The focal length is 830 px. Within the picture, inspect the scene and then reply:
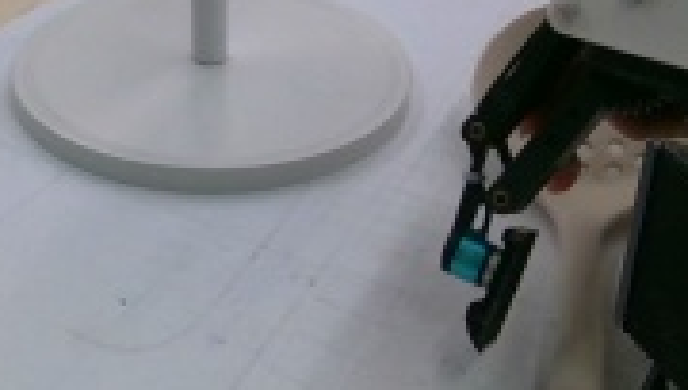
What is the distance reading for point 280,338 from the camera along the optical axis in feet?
0.982

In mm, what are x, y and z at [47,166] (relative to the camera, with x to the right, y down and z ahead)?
(-136, -12, 365)

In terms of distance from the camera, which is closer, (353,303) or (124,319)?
(124,319)

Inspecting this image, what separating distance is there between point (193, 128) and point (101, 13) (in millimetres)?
139

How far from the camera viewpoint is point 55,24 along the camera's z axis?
1.484 ft

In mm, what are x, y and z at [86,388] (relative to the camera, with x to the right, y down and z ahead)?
(-85, 64, 269)

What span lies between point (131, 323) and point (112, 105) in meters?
0.135

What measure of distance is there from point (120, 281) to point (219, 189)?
0.069 meters

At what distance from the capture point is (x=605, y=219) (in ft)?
1.233

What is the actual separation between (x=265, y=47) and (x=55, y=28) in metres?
0.121

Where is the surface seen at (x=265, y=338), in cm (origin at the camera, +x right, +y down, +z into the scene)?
(-2.9, 5.0, 29.8)

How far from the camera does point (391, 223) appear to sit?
0.359m

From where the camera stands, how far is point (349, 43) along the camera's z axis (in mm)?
462

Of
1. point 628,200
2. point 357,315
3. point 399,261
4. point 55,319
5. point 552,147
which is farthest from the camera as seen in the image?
point 628,200

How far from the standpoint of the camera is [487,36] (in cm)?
51.6

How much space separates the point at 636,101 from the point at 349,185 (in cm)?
15.7

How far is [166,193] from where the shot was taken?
359mm

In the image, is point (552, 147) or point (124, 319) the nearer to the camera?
point (552, 147)

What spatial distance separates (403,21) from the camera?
0.525m

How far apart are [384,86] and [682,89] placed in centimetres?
21.2

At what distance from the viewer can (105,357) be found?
0.920ft

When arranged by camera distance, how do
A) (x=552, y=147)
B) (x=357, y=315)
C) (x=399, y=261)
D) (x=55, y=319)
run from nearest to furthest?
(x=552, y=147) → (x=55, y=319) → (x=357, y=315) → (x=399, y=261)

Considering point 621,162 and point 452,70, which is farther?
point 452,70
